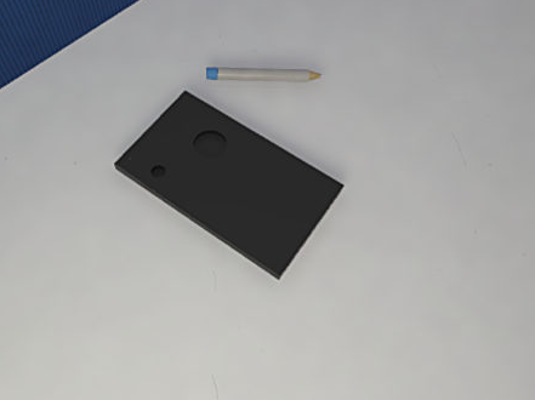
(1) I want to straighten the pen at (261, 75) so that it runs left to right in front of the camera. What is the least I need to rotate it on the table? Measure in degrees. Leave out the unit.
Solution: 1
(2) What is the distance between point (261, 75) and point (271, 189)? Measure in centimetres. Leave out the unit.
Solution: 11
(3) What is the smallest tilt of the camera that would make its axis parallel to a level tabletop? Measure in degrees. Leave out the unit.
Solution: 63
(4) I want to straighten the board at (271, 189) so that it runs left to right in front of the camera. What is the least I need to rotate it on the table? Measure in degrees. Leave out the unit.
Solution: 34
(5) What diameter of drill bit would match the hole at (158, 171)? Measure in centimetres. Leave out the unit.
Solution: 1
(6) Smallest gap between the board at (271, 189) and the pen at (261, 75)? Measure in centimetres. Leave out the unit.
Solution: 2
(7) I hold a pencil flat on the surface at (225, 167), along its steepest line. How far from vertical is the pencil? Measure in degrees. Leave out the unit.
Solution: 90
